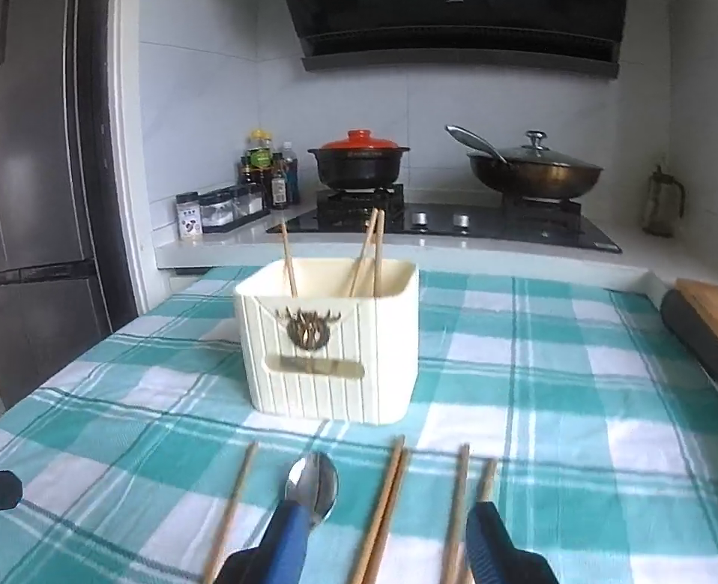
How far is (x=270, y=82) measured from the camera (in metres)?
1.40

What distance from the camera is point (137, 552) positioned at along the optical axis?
271mm

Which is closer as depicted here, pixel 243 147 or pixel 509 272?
pixel 509 272

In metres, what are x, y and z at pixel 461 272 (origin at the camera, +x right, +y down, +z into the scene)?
(0.184, -0.038, 0.827)

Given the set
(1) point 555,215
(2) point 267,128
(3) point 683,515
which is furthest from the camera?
(2) point 267,128

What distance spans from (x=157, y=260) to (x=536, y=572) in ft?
3.52

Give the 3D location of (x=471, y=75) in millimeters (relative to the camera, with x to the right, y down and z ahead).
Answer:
(313, -656, 1233)

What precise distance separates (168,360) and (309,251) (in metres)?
0.40

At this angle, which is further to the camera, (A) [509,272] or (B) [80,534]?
(A) [509,272]

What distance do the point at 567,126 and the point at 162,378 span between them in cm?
122.7

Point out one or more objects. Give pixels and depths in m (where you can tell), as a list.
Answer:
- black range hood (453, 13): 1.051 m
- grey refrigerator (16, 155)
- white counter (639, 253): 0.837 m

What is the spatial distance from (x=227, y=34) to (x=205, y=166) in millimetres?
433

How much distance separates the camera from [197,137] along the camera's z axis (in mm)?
1131

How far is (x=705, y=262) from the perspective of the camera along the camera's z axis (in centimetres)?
81.5

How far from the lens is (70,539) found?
0.912 feet

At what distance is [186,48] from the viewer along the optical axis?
3.360 ft

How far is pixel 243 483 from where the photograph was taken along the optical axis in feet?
1.13

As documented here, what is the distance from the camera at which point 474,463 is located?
0.36 m
